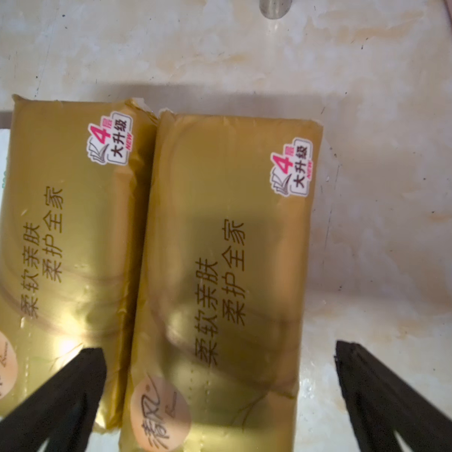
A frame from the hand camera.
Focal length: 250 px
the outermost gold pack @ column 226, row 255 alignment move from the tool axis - Right: 3 mm / up: 25 mm
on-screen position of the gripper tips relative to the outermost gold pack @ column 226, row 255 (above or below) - Below
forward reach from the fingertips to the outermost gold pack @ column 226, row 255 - 33 mm
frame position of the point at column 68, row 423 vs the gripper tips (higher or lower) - Lower
